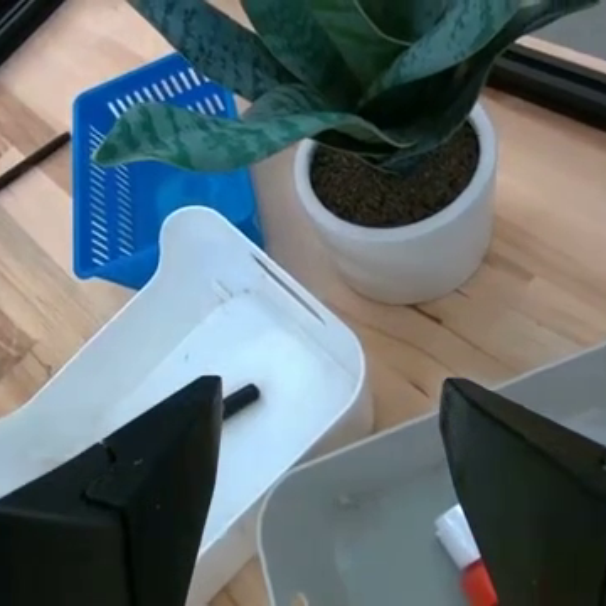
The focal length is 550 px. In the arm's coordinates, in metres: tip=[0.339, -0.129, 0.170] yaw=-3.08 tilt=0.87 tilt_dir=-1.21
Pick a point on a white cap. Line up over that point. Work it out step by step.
White cap: pixel (451, 524)
Going straight down, the gripper lands at: (423, 502)
Offset right in the picture ≈ 0.013 m
Offset up in the picture ≈ -0.012 m
Picture right, in the arm's axes = (cos(yaw), sin(yaw)) = (cos(-3.08), sin(-3.08)) = (-0.998, -0.062)
Picture up, in the arm's axes = (-sin(yaw), cos(yaw)) = (0.062, -0.998)
Move = offset right * picture right + offset up * picture up = 0.013 * (-0.998, -0.062) + (-0.012) * (0.062, -0.998) = (-0.014, 0.011) m
New position = tip + move = (0.339, -0.129) + (-0.014, 0.011) = (0.325, -0.118) m
Length of the move = sqrt((-0.014)^2 + 0.011^2) = 0.018 m
Already lined up (within 0.02 m)? 0.018 < 0.02, so yes
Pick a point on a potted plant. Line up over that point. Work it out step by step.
Potted plant: pixel (357, 73)
Going straight down, the gripper lands at: (423, 502)
Offset right in the picture ≈ 0.004 m
Offset up in the picture ≈ 0.132 m
Picture right, in the arm's axes = (cos(yaw), sin(yaw)) = (cos(-3.08), sin(-3.08)) = (-0.998, -0.062)
Picture up, in the arm's axes = (-sin(yaw), cos(yaw)) = (0.062, -0.998)
Move = offset right * picture right + offset up * picture up = 0.004 * (-0.998, -0.062) + 0.132 * (0.062, -0.998) = (0.004, -0.132) m
New position = tip + move = (0.339, -0.129) + (0.004, -0.132) = (0.343, -0.261) m
Length of the move = sqrt(0.004^2 + (-0.132)^2) = 0.132 m
Already lined up (within 0.02 m)? 0.132 >= 0.02, so no
